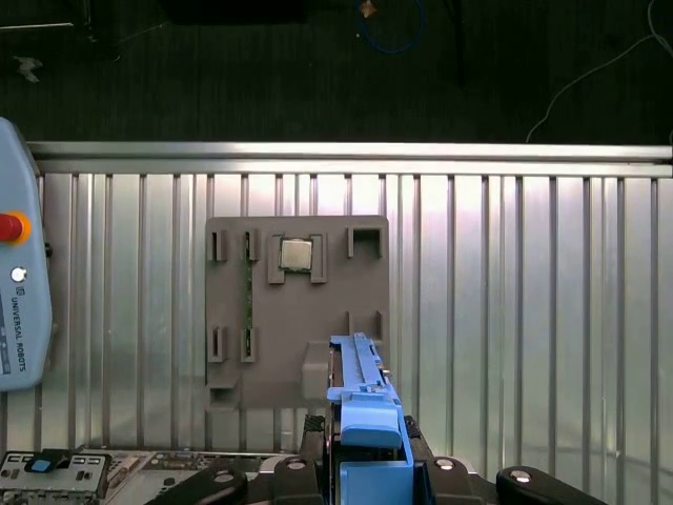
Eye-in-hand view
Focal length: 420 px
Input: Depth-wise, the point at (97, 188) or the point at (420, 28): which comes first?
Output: the point at (97, 188)
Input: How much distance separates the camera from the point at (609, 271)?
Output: 48 centimetres
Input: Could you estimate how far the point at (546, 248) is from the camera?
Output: 48 centimetres
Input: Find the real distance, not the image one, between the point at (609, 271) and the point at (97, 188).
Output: 60 centimetres
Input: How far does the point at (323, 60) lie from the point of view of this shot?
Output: 129 centimetres
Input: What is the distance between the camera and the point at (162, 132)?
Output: 129 centimetres
